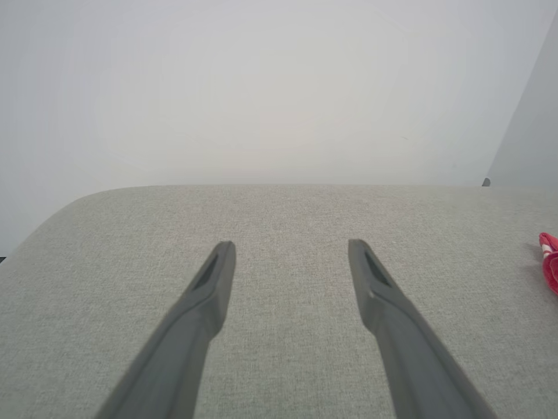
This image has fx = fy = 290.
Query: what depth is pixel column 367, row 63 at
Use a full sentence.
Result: Pixel column 367, row 63 lies at roughly 0.578 m from the camera.
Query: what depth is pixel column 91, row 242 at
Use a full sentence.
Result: Pixel column 91, row 242 lies at roughly 0.356 m from the camera.
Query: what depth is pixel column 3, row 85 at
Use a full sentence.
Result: Pixel column 3, row 85 lies at roughly 0.618 m from the camera.
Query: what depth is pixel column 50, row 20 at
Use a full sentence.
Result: Pixel column 50, row 20 lies at roughly 0.548 m from the camera.
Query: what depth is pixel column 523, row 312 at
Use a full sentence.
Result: Pixel column 523, row 312 lies at roughly 0.242 m from the camera.
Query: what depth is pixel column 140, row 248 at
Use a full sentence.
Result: Pixel column 140, row 248 lies at roughly 0.337 m from the camera.
